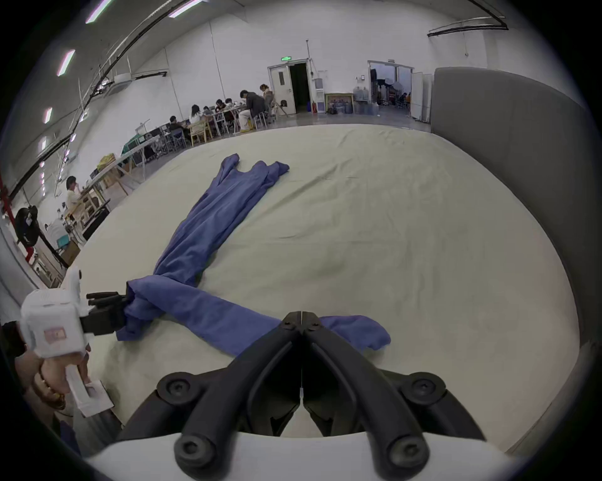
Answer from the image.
closer to camera (pixel x=322, y=231 vs pixel x=281, y=169): pixel x=322, y=231
closer to camera (pixel x=175, y=141 vs pixel x=278, y=303): pixel x=278, y=303
closer to camera (pixel x=392, y=115 vs pixel x=302, y=155): pixel x=302, y=155
pixel x=293, y=285 depth from viewpoint (cm): 23
distance pixel x=281, y=169 to pixel x=293, y=285 (cm): 35
dist pixel x=322, y=231 to pixel x=278, y=303 (cm): 14
